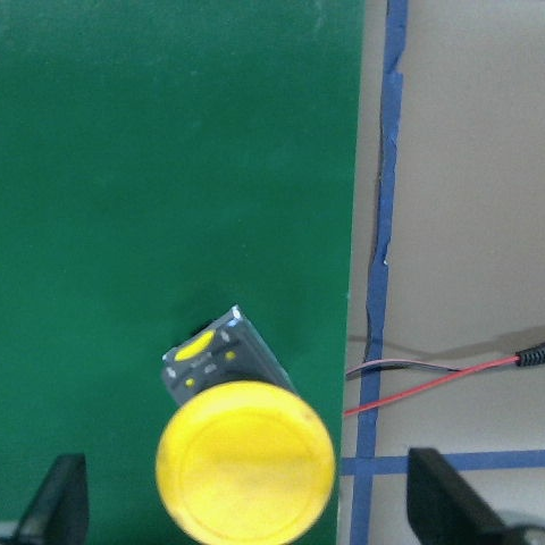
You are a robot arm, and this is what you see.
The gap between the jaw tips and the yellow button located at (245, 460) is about 28 mm.
